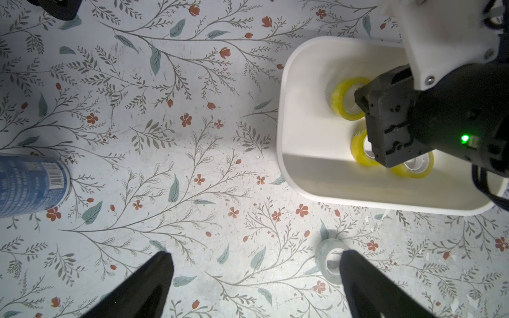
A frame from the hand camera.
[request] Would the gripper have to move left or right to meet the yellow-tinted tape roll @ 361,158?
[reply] Relative to the end effector, the yellow-tinted tape roll @ 361,158 falls on the right.
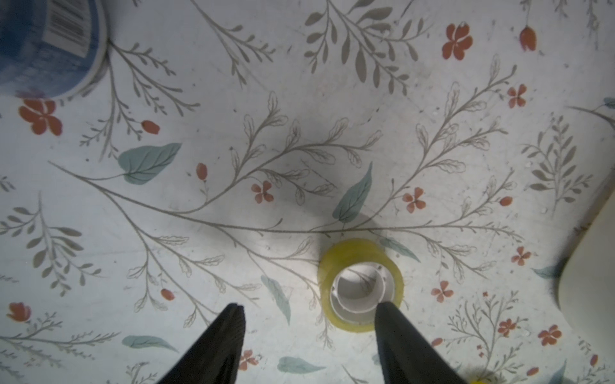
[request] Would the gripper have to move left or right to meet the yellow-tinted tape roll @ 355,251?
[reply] Relative to the end effector, the yellow-tinted tape roll @ 355,251 falls on the right.
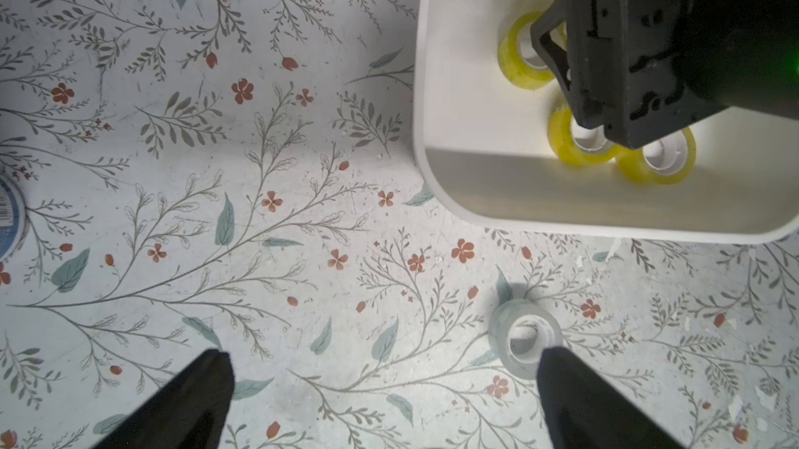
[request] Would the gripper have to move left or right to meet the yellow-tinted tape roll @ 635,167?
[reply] Relative to the end effector, the yellow-tinted tape roll @ 635,167 falls on the right.
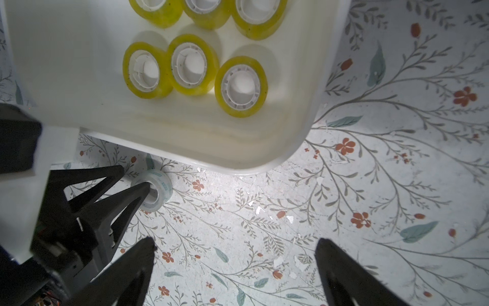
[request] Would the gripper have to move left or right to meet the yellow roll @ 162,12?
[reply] Relative to the end effector, the yellow roll @ 162,12 falls on the left.
